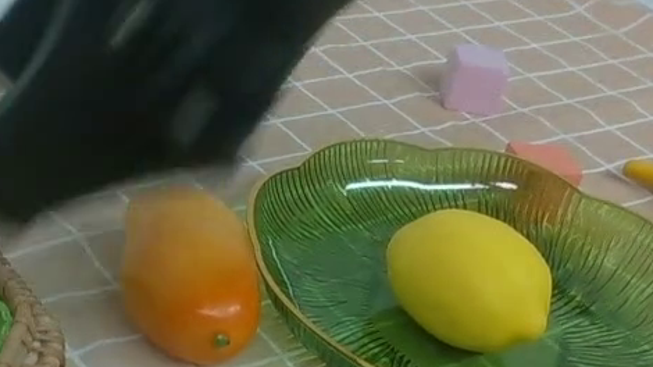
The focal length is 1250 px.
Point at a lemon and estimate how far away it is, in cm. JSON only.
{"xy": [471, 281], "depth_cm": 62.7}
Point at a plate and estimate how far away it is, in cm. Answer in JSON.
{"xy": [631, 364], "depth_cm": 64.4}
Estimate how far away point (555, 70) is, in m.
1.001
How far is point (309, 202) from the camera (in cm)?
71.5
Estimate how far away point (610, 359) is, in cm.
65.5
